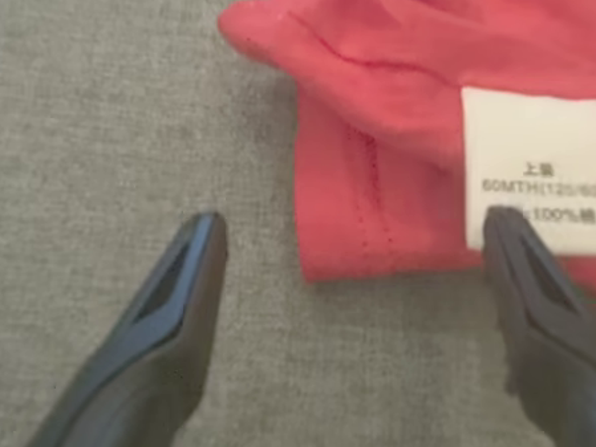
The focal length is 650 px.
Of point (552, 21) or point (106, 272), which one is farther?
point (552, 21)

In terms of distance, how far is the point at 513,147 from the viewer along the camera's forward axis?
0.11 meters

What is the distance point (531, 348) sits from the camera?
8.1 cm

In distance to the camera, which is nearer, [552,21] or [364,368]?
[364,368]

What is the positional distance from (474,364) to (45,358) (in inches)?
3.12

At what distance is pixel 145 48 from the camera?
145 mm

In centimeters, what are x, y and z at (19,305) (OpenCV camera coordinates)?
(-5.0, 1.5, 12.2)

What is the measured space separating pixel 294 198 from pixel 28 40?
2.74 inches

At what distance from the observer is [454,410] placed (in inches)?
4.90

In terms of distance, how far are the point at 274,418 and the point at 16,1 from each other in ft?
0.35

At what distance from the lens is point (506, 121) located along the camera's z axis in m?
0.11

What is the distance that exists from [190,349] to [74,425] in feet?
0.06

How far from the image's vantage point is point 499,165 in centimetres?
11.2

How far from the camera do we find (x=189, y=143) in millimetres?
137

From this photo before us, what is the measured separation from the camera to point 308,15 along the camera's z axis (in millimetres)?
123

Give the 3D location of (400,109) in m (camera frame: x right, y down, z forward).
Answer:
(0.019, -0.021, 0.117)

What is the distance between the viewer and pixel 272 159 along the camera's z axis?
138 millimetres

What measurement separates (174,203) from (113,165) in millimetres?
15

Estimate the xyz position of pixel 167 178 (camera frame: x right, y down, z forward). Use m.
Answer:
(-0.026, -0.009, 0.134)

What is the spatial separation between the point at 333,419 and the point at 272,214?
4.1 cm
